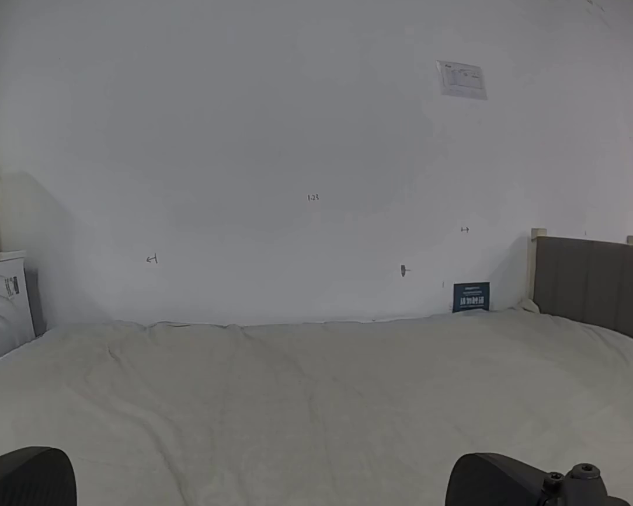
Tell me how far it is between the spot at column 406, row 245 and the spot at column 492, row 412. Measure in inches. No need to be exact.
~31 in
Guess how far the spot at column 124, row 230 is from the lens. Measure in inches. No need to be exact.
~46 in
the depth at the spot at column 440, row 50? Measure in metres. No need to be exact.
~1.21 m
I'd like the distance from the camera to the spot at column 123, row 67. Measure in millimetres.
~1120 mm
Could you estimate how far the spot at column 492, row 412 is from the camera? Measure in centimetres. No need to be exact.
~53 cm
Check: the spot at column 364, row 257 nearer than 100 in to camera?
yes
